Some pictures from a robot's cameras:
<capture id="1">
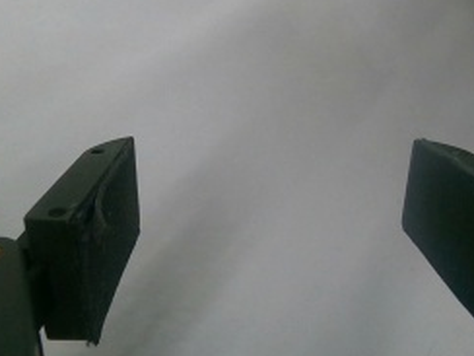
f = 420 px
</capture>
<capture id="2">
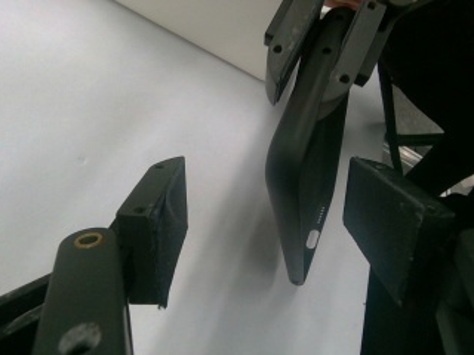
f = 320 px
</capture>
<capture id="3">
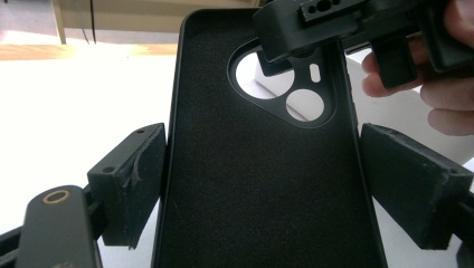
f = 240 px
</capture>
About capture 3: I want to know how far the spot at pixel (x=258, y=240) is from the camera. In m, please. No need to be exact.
0.08 metres
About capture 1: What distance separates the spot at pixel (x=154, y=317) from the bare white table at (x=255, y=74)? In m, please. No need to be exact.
0.12 metres
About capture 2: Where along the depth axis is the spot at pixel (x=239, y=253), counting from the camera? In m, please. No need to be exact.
0.24 metres
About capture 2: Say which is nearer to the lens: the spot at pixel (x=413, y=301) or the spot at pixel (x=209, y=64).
the spot at pixel (x=413, y=301)
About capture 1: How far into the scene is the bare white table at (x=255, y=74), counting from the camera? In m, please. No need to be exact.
0.20 metres
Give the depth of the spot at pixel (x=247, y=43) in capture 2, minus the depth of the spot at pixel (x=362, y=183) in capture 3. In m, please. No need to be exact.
0.21 metres
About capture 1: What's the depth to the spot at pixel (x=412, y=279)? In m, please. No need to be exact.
0.17 metres
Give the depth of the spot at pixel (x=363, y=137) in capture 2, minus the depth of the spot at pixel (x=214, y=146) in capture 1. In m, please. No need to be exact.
0.18 metres
